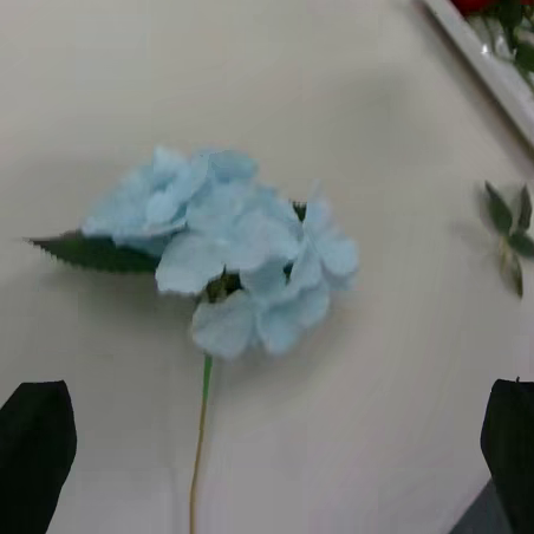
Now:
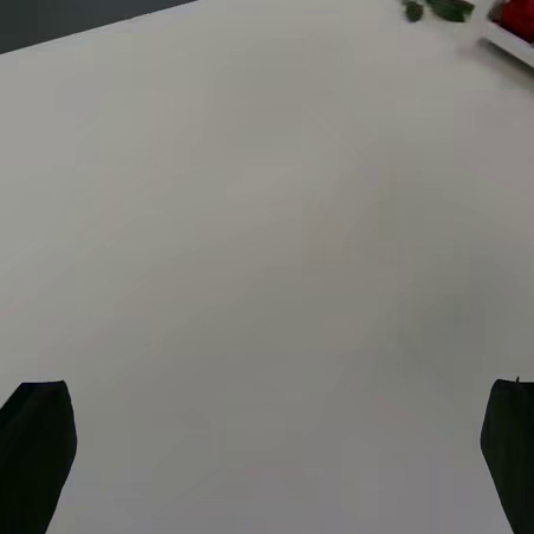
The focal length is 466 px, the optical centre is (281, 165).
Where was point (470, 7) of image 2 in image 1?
out of view
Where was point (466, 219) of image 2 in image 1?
[335, 179]
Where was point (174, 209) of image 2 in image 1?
out of view
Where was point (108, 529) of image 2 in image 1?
out of view
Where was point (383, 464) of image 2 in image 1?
[145, 430]
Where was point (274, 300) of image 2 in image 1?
[74, 214]
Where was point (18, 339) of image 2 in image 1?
out of view
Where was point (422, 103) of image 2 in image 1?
[333, 41]
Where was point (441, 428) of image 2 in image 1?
[228, 399]
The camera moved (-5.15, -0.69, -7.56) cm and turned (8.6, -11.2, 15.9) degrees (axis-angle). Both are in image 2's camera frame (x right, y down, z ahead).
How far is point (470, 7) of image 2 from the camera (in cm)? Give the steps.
Match in image 1: out of view, so can't triangulate
Estimated depth ≈ 74.8 cm
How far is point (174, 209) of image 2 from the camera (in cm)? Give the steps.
Match in image 1: out of view, so can't triangulate
Estimated depth ≈ 43.3 cm
